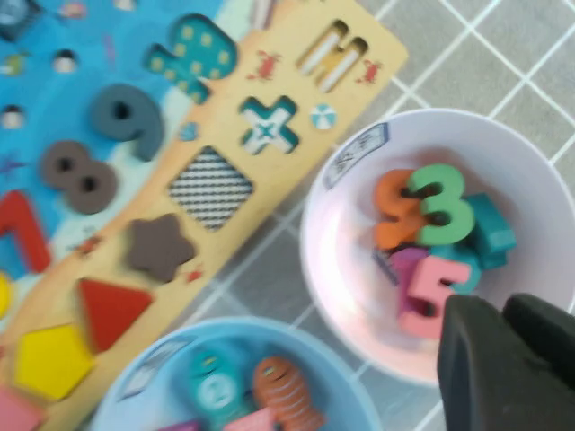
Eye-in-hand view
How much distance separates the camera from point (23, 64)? Roughly 284 millimeters.
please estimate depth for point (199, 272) Roughly 274 millimeters.
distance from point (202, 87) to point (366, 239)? Roughly 116 millimeters.
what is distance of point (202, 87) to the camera Roughly 286 millimeters.
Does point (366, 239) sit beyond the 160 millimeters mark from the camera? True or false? True.
